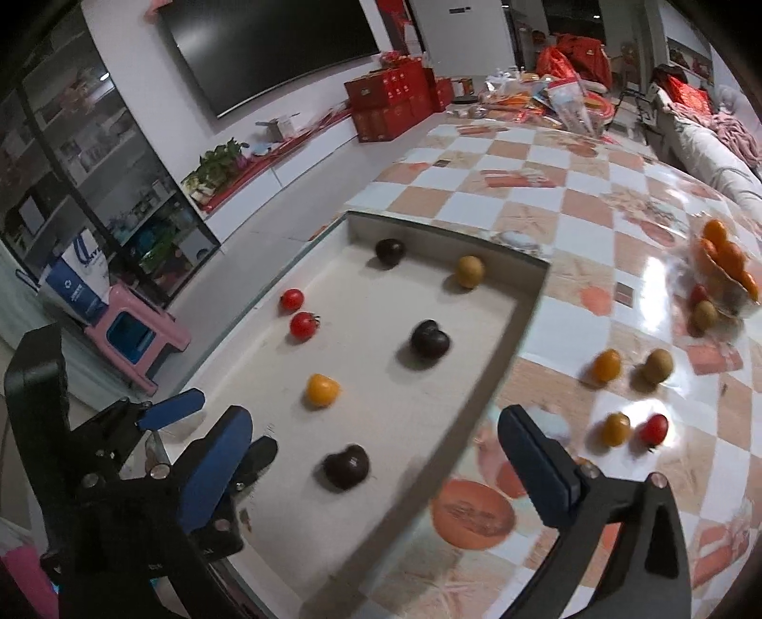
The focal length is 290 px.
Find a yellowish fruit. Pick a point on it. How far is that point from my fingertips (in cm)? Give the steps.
Where the fingertips would meet: at (376, 406), depth ~ 12.9 cm
Yellowish fruit: at (469, 272), depth ~ 21.6 cm
Forward = object depth - fingertip depth = 21.6 - 12.9 = 8.7 cm
Right of the fingertips ~ 7.3 cm
Down from the fingertips ~ -7.8 cm
Total distance = sqrt(forward**2 + right**2 + down**2) = sqrt(8.7**2 + 7.3**2 + (-7.8)**2) = 13.8 cm
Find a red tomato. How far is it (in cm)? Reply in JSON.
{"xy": [292, 299], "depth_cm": 25.8}
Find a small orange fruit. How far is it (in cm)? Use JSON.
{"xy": [607, 366], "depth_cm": 14.3}
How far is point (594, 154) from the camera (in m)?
0.300
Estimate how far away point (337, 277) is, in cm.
28.2
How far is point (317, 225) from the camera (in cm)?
142.9
